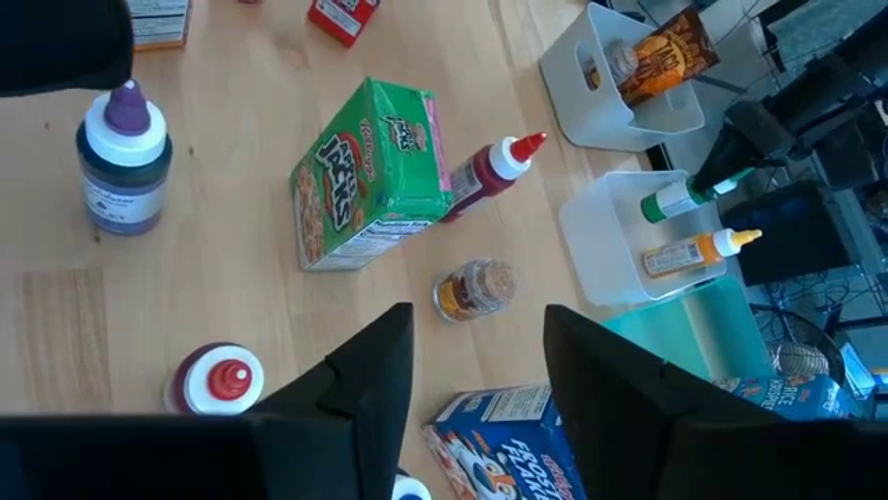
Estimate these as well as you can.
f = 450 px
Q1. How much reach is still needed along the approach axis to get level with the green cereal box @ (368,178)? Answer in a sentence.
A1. It's 12.9 centimetres.

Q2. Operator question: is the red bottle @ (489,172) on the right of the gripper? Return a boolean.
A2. True

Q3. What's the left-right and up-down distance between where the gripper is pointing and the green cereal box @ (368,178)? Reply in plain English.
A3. 4.8 centimetres to the left and 0.8 centimetres up, then it's aligned.

